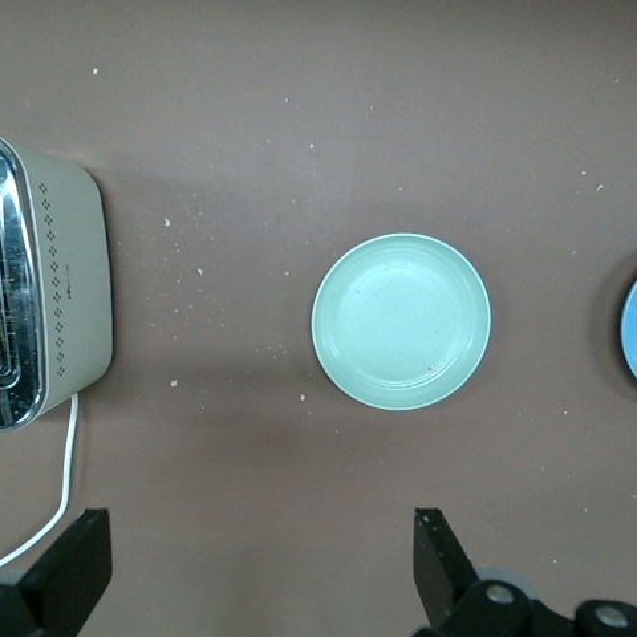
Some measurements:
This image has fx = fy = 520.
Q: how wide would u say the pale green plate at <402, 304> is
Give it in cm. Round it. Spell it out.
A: twenty centimetres
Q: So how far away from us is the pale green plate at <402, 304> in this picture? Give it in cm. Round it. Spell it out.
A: fifty-eight centimetres
